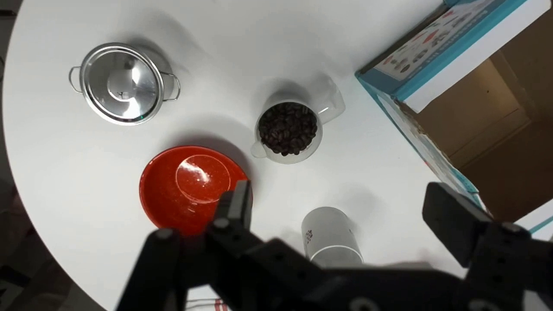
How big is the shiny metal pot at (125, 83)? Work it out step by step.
Real size ≈ 11.1 cm
Edge pixels: (94, 110), (158, 53)
Size in the image = sqrt((158 - 94)^2 + (110 - 53)^2) = 86 px
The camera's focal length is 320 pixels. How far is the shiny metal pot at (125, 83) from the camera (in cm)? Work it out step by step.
Depth = focal length * real size / size in the image = 320 * 11.1 / 86 = 41.3 cm
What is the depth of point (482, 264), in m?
0.09
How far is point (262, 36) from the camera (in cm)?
42.5
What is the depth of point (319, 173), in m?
0.52
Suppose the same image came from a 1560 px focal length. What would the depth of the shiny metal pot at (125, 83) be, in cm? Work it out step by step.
Depth = focal length * real size / size in the image = 1560 * 11.1 / 86 = 201.3 cm
